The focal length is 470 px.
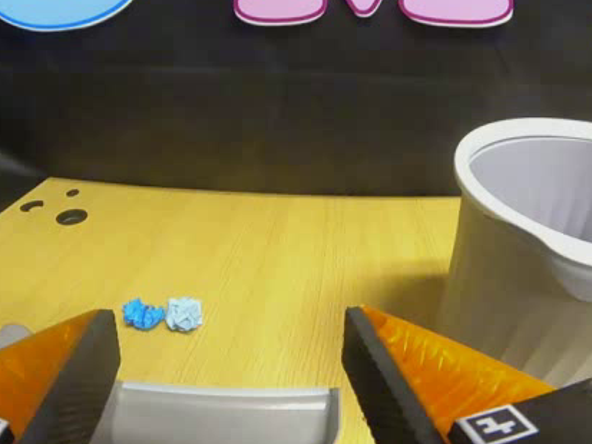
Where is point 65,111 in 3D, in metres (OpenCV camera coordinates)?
(-0.359, -0.185, 0.630)

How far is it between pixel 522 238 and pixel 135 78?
0.562m

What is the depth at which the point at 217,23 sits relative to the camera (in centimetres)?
53.1

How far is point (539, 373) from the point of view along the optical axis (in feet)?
0.797

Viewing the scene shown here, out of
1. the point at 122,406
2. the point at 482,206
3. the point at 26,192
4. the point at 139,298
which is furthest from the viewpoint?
the point at 26,192

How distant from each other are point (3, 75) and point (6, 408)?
702 mm

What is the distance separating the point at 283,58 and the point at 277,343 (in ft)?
1.307

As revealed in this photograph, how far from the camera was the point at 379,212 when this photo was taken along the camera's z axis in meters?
0.702

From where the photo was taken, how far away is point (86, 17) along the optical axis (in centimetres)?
51.5

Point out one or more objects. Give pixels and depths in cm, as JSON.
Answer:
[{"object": "dustpan", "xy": [220, 440], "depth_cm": 34.5}, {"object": "trash", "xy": [184, 314], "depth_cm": 47.1}]

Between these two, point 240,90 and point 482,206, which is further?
point 240,90

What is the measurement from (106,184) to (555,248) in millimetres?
735

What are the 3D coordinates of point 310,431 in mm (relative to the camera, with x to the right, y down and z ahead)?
(20, 206, 356)

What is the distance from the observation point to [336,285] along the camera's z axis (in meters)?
0.551

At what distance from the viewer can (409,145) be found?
2.149ft

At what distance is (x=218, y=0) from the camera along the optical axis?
0.509 metres

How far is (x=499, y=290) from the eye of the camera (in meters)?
0.245

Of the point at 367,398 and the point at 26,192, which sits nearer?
the point at 367,398
